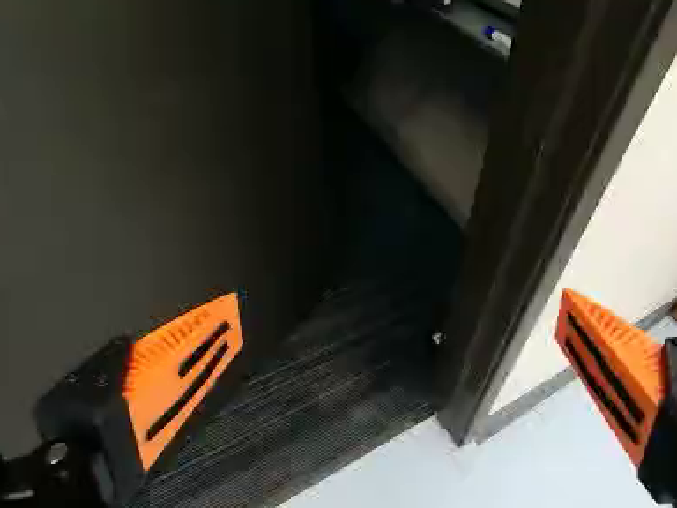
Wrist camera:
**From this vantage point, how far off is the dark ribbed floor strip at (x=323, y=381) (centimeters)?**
105.3

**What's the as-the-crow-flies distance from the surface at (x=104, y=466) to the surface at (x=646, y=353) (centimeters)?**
16.0

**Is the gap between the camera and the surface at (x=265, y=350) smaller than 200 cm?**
Yes.

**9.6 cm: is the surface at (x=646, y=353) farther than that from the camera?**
Yes.

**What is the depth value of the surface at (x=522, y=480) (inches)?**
34.8

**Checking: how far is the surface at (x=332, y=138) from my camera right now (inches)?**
66.1

